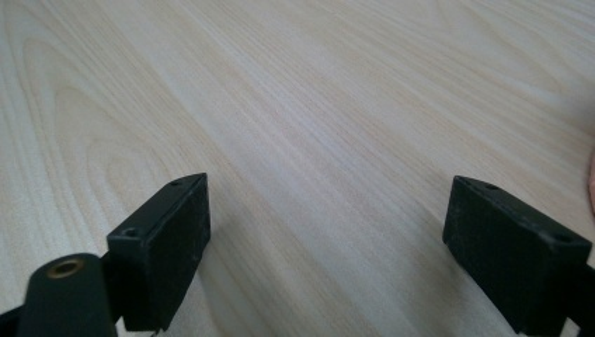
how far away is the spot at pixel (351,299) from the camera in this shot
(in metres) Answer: 0.09 metres.
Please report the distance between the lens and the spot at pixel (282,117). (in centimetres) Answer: 13 centimetres.
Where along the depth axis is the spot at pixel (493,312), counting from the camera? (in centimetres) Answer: 9 centimetres.
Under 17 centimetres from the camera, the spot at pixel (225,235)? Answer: Yes.
